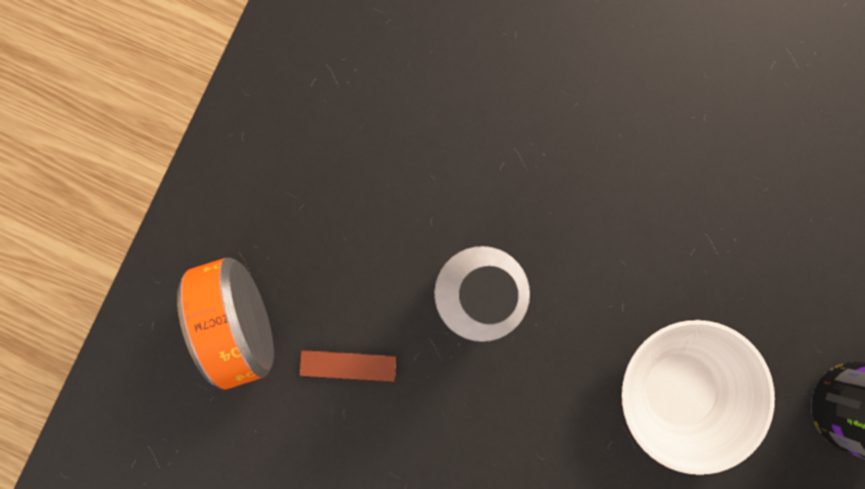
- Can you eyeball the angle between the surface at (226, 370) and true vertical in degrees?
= 45
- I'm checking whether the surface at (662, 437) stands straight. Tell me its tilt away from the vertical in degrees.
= 38
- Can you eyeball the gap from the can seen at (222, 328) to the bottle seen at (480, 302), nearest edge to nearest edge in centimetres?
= 12.1
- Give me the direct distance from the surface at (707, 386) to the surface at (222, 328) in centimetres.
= 34.2
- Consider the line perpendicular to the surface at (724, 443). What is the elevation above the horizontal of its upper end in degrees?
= 36
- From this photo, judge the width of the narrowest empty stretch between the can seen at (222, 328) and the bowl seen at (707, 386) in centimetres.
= 24.1
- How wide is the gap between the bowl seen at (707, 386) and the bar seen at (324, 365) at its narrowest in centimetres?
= 16.1
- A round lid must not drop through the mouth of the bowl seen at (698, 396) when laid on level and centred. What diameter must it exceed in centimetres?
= 9.8
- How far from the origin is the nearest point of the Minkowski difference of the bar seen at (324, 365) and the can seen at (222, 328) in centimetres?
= 2.1
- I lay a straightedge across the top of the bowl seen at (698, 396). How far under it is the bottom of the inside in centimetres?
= 3.2
